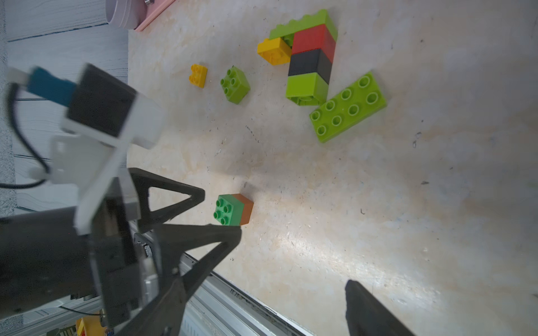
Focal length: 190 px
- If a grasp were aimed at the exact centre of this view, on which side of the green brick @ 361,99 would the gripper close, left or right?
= left
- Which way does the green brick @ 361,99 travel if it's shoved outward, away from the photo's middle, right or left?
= right
